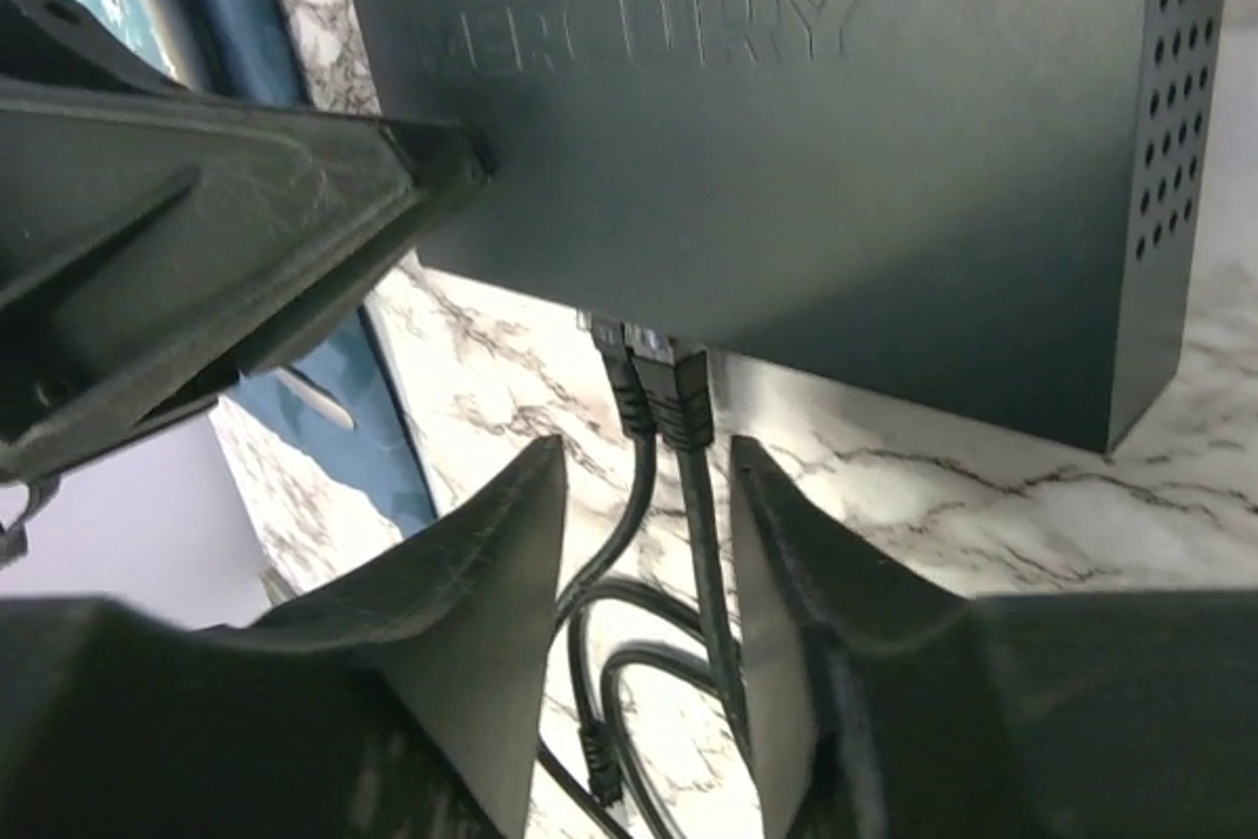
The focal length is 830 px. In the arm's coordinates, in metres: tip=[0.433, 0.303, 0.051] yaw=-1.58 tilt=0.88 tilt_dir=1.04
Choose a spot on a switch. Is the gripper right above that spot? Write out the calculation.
Switch: pixel (802, 87)
Where the gripper would land: (758, 390)
Error right in the image: about 0.028 m
Error up in the image: about 0.067 m
Image right, in the arm's axes = (cos(yaw), sin(yaw)) = (cos(-1.58), sin(-1.58)) = (-0.009, -1.000)
Image up, in the arm's axes = (-sin(yaw), cos(yaw)) = (1.000, -0.009)
Move = error right * image right + error up * image up = 0.028 * (-0.009, -1.000) + 0.067 * (1.000, -0.009) = (0.067, -0.029) m
New position = tip + move = (0.433, 0.303) + (0.067, -0.029) = (0.500, 0.274) m
Length of the move = sqrt(0.067^2 + (-0.029)^2) = 0.073 m
Lined up (within 0.02 m)? 0.073 >= 0.02, so no
